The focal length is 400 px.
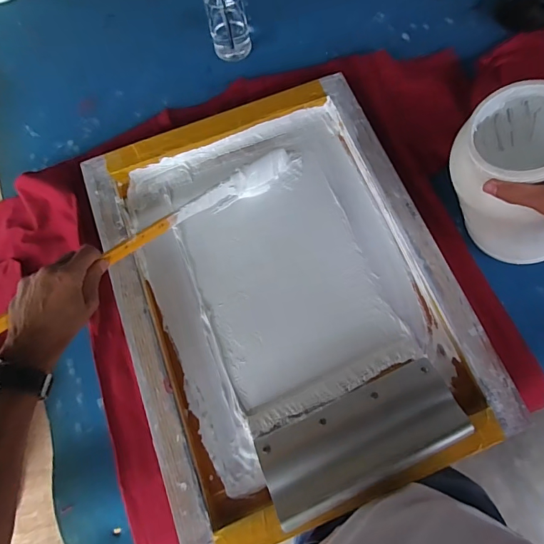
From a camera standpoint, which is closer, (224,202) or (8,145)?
(224,202)

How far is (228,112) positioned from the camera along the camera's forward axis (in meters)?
0.67

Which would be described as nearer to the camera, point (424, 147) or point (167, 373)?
point (167, 373)

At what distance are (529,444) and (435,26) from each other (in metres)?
1.32

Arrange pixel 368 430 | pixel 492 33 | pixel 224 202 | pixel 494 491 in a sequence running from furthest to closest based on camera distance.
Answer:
pixel 494 491 → pixel 492 33 → pixel 224 202 → pixel 368 430

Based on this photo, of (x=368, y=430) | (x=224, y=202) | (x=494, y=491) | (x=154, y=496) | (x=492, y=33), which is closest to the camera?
(x=368, y=430)

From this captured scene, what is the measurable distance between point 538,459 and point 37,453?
4.766 feet

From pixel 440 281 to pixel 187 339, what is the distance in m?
0.38

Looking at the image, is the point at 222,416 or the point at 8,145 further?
the point at 8,145

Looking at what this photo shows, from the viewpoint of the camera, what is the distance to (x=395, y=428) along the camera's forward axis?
0.50 metres

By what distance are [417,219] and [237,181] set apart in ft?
0.91

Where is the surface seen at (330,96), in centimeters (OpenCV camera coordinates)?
(10.0, -29.7, 66.8)

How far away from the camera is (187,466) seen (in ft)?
1.73

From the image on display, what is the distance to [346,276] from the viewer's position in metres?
0.60

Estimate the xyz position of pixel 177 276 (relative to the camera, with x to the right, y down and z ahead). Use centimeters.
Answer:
(-14.2, 0.7, 63.0)

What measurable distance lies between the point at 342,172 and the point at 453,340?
311mm

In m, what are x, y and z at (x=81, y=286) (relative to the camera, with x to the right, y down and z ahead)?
(-0.224, 0.016, 0.495)

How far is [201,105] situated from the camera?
69.8 cm

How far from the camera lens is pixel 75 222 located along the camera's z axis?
67.0 cm

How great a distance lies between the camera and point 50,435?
59.6cm

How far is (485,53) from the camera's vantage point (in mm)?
686

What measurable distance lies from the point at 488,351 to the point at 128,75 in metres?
0.77

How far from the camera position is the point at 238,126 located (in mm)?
678
